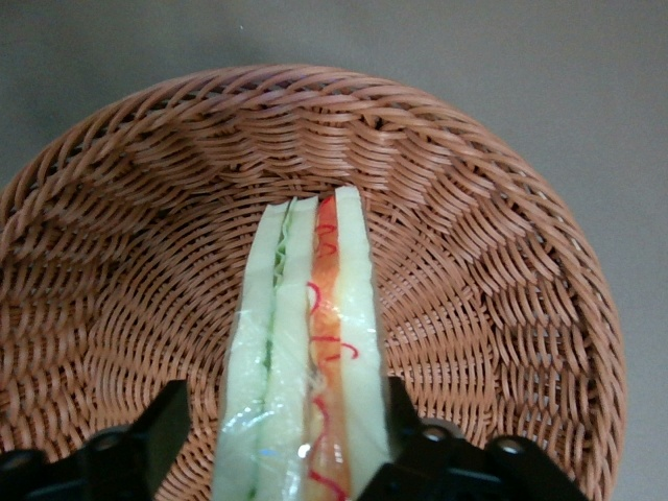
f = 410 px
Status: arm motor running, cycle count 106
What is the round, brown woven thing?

It's a wicker basket.

If I'm looking through this camera, how far away is the sandwich at x=302, y=335?

5.5 inches.

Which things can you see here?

I can see a wicker basket, a sandwich in clear wrapping, a black gripper and a grey surface.

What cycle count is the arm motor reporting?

The reported cycle count is 106.

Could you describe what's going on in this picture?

A black gripper is reaching over a round woven basket, with its jaws on either side of a wrapped sandwich. The sandwich has white bread, green and orange-red fillings and a squiggly red line of what looks like sauce. The basket rests on a plain grey surface.

